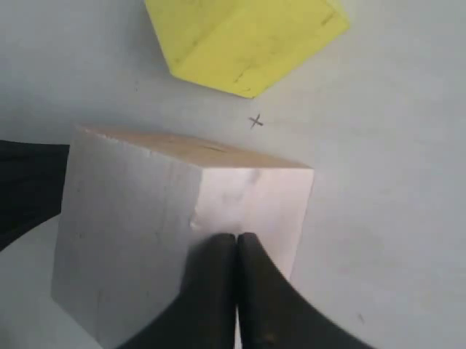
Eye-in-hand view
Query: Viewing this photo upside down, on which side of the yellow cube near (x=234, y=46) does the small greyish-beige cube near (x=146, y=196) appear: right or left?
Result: Right
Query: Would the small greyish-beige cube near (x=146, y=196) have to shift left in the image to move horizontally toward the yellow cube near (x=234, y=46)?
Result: No
